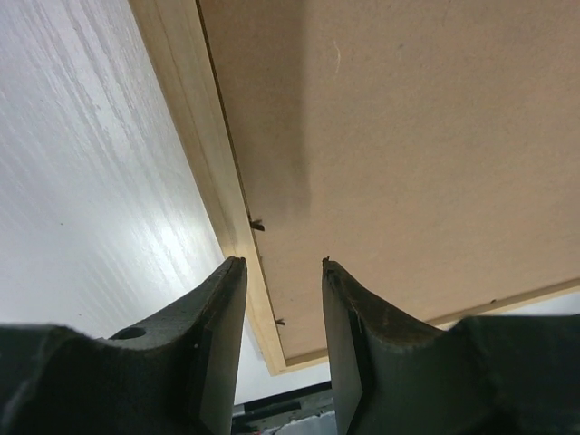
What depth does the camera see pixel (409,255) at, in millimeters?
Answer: Approximately 224 mm.
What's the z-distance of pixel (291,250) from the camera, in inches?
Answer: 7.5 in from the camera.
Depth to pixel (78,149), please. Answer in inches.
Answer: 4.8 in or so.
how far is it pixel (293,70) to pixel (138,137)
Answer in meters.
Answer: Approximately 0.059 m.
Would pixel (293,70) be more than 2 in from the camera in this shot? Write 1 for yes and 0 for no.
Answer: 1
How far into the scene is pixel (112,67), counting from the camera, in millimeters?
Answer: The depth is 105 mm.
